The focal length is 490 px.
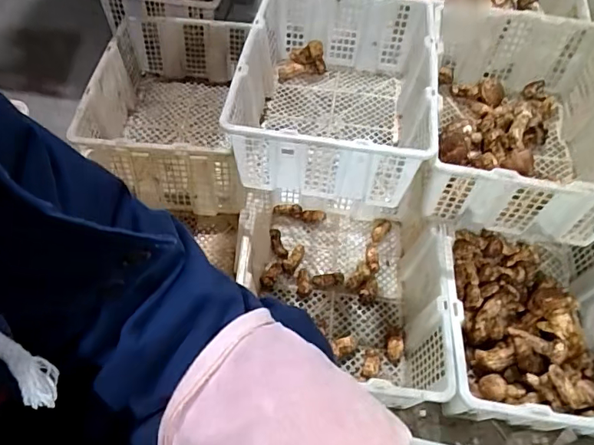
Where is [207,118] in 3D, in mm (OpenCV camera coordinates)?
(-237, -273, 1275)

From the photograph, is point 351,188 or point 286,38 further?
point 286,38

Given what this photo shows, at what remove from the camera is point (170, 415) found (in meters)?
0.283

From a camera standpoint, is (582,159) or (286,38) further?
(286,38)

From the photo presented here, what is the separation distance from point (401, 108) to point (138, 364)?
2.936ft

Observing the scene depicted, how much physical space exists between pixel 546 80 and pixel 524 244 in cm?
36.8

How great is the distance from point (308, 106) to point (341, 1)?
0.777 ft

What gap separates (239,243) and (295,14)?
560 mm

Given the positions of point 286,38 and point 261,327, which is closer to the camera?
point 261,327

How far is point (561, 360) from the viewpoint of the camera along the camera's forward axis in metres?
0.881

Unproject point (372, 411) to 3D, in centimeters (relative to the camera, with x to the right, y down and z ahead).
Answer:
(4.6, 11.6, 29.8)

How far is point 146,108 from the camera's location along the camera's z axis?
1.298 m

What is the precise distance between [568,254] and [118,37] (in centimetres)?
125.7

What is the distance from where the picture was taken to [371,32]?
1107mm

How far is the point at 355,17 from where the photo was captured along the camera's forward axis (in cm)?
109.4

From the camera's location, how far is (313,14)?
110.9 cm

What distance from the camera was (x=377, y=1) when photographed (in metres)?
1.066

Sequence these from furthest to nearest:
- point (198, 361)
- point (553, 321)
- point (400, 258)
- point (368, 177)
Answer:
point (400, 258) → point (553, 321) → point (368, 177) → point (198, 361)

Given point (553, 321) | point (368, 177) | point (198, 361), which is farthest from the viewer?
point (553, 321)

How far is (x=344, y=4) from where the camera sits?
108.0 centimetres

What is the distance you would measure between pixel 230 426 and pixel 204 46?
1219mm

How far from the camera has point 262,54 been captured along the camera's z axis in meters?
1.097

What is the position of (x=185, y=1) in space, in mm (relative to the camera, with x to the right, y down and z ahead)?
(-311, -612, 1348)
